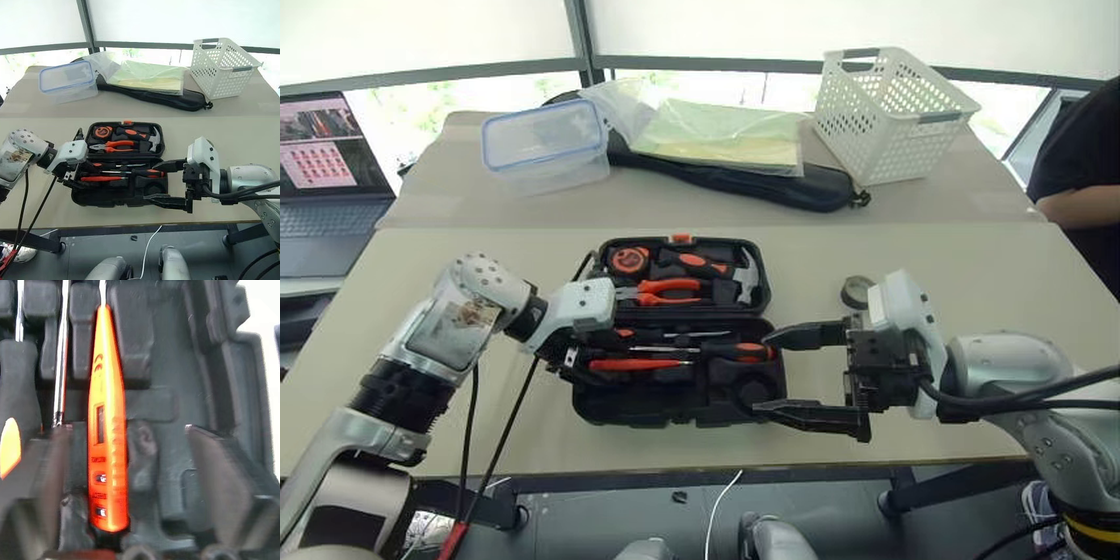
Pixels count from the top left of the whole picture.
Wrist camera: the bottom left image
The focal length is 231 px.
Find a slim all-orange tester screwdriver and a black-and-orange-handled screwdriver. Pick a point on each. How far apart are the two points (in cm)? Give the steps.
Slim all-orange tester screwdriver: at (107, 425), depth ≈ 10.0 cm
Black-and-orange-handled screwdriver: at (14, 408), depth ≈ 9.9 cm
Difference in the image plane ≈ 4.1 cm
Depth difference = 10.0 − 9.9 = 0.1 cm
Distance = √(difference in the image plane² + depth difference²) = √(4.1² + 0.1²) = 4.1 cm
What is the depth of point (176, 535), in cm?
10.0
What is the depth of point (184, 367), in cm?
13.0
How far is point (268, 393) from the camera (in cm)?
11.0
